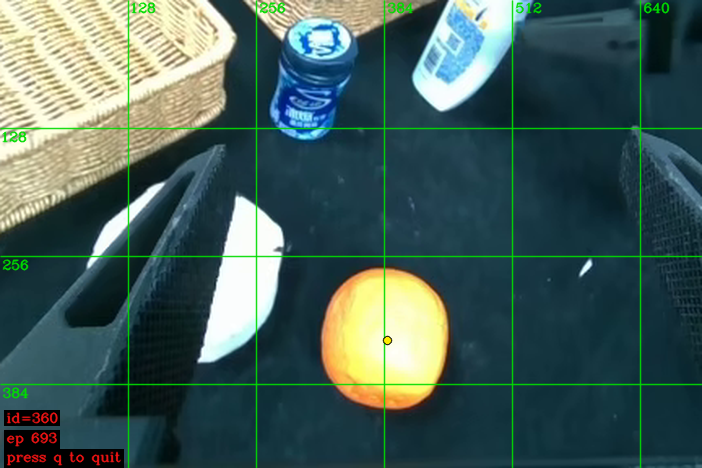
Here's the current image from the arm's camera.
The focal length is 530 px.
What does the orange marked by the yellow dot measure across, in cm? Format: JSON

{"result_cm": 6.9}

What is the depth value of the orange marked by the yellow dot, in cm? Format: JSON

{"result_cm": 27.0}

